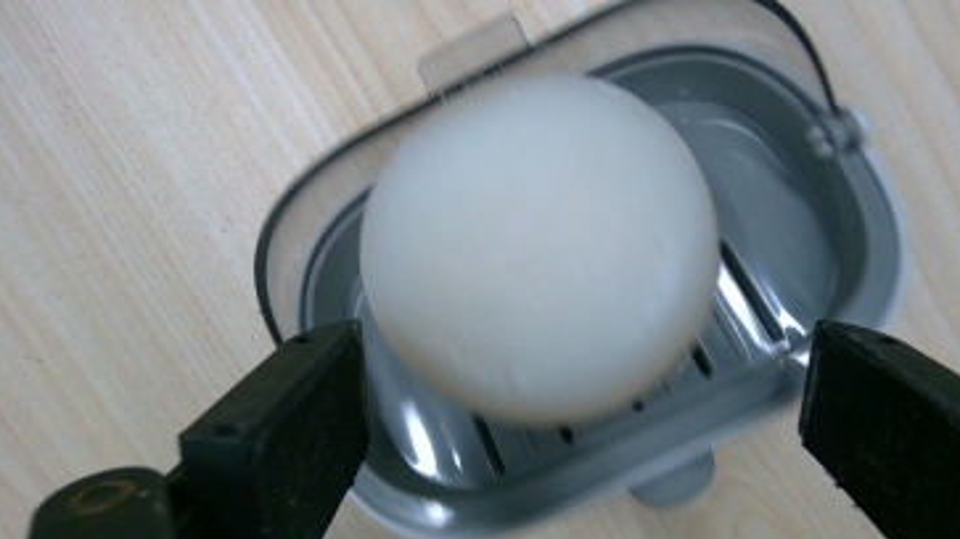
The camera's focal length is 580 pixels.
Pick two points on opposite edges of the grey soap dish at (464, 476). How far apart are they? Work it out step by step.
True span ≈ 13.4 cm
Edge pixels: (468, 36), (699, 490)
Span in pixels = √((699 - 468)² + (490 - 36)²) = 509 px
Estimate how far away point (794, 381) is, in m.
0.120
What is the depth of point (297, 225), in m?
0.165
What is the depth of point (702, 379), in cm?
13.4
